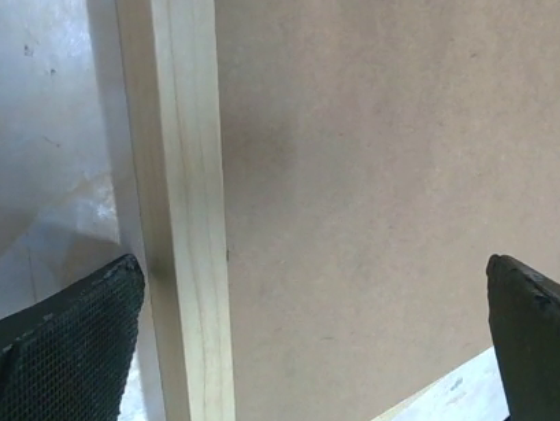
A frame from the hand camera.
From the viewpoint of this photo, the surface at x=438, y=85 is 19.8 cm away.
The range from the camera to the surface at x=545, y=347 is 10.9 cm.
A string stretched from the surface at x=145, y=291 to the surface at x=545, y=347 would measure 9.6 cm.
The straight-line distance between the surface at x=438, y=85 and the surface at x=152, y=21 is 11.1 cm.
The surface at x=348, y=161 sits 18.3 cm from the camera.
